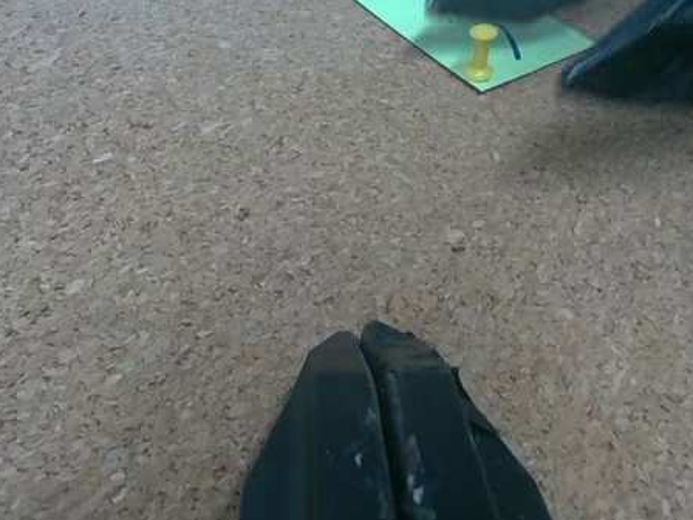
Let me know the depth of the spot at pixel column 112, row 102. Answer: 14.4 cm
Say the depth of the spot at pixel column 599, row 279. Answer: 12.5 cm
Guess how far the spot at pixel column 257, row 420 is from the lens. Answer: 9.5 cm
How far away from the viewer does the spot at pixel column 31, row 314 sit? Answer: 10.3 cm
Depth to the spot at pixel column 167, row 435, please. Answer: 9.2 cm
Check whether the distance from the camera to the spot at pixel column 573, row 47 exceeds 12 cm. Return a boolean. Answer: true
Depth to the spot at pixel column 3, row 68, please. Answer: 14.8 cm
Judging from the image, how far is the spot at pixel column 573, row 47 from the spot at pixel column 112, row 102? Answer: 13.2 cm
